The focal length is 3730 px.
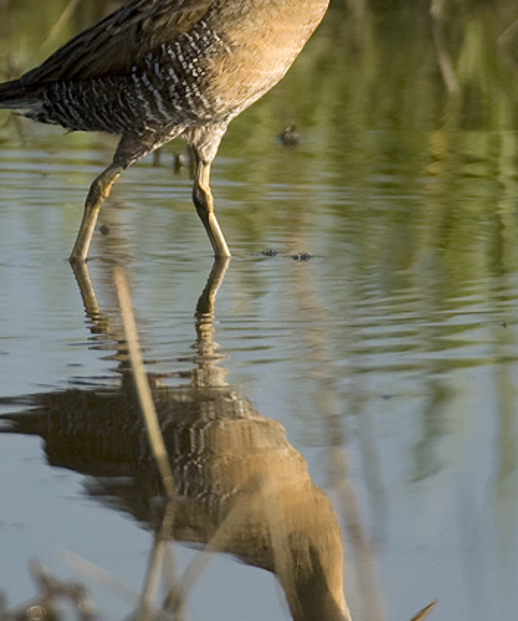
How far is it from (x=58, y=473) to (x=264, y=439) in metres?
0.73

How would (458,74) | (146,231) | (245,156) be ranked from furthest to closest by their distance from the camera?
(458,74) → (245,156) → (146,231)

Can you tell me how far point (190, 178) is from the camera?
16616mm

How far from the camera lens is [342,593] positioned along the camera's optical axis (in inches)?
305

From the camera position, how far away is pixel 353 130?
60.9ft

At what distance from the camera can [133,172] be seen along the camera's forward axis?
16971mm

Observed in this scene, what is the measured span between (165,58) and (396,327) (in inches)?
83.3

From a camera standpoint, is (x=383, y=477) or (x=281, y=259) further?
(x=281, y=259)

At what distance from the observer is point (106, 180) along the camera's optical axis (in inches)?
552

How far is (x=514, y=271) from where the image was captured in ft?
42.5

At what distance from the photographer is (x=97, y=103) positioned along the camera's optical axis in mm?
13859

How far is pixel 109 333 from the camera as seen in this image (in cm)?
1167

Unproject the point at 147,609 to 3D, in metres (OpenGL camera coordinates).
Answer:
(-0.21, -0.57, -7.13)

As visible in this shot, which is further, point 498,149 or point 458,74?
point 458,74

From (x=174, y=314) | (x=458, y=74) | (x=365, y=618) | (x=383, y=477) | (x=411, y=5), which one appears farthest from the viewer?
(x=411, y=5)

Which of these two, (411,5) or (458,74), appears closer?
(458,74)

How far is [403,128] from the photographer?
18.7m

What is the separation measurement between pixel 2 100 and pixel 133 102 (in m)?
1.25

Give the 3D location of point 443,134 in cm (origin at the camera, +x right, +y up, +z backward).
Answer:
(91, 87, -1838)

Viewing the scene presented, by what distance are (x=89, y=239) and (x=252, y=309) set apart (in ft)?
5.17

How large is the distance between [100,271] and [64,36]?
9.77m

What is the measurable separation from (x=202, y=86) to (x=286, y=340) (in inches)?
82.7

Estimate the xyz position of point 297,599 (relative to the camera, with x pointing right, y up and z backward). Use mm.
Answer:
(80, -596, -7691)
